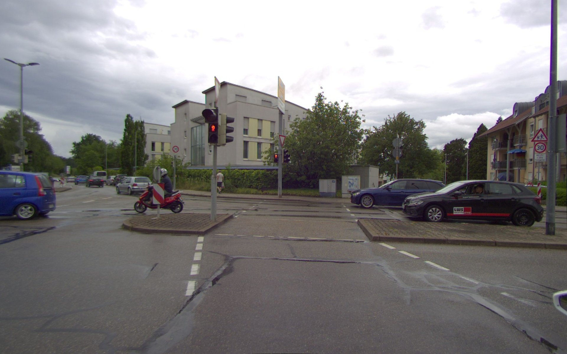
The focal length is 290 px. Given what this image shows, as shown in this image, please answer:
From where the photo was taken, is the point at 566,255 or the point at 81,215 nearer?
the point at 566,255

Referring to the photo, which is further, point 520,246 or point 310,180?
point 310,180

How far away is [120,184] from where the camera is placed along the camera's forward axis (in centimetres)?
2331

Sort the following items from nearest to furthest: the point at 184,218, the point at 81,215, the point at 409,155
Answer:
the point at 184,218, the point at 81,215, the point at 409,155

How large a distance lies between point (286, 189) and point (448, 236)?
14.7 m

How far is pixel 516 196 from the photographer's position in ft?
29.7

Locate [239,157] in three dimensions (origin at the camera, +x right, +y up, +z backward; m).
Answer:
(-5.50, 2.55, -34.93)

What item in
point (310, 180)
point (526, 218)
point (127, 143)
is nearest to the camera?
point (526, 218)

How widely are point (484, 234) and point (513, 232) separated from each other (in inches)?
39.8

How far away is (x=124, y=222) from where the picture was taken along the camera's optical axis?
719 cm

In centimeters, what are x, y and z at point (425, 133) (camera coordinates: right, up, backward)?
(1989, 621, -4135)

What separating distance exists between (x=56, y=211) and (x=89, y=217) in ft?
6.54

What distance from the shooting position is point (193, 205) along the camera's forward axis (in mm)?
11291

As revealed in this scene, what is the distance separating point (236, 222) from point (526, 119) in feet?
133

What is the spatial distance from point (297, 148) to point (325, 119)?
2.72m

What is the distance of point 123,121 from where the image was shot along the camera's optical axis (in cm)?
5842

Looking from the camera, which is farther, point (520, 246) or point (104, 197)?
point (104, 197)

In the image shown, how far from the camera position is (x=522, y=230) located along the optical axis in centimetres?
720

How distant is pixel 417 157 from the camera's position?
3916cm

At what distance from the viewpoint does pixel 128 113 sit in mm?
59280

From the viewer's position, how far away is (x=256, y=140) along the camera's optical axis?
37.1 meters

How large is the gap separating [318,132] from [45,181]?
1409 cm

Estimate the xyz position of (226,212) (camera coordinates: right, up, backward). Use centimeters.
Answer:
(-185, -102, -916)
